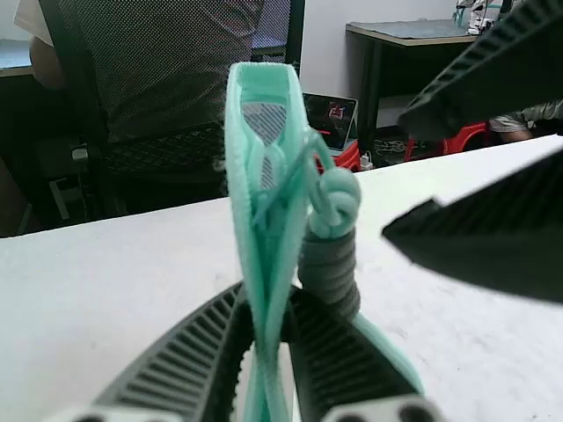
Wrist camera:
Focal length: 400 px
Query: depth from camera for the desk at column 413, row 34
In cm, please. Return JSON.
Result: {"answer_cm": 213.5}
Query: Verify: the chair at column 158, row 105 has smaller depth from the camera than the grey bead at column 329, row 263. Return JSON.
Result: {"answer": false}
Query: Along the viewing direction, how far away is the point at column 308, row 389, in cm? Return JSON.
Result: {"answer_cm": 8.6}
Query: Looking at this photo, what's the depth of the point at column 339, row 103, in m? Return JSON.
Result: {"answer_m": 1.431}
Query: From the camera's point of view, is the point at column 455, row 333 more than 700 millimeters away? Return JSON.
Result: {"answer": false}
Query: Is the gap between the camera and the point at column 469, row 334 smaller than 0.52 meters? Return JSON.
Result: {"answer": true}
